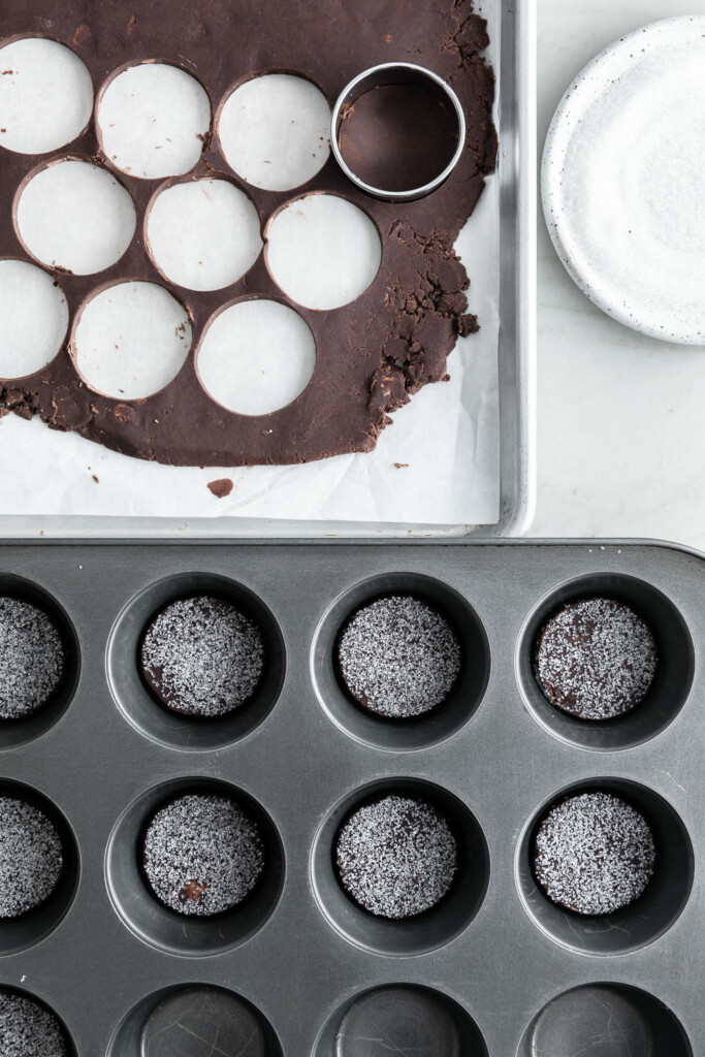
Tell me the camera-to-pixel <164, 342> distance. 51.5 centimeters
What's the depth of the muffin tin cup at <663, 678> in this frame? 46.3 centimeters
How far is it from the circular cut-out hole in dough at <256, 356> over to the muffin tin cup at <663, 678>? 21.9 centimeters
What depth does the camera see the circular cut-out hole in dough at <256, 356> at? 51.5 centimeters
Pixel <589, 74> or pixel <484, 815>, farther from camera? pixel <589, 74>
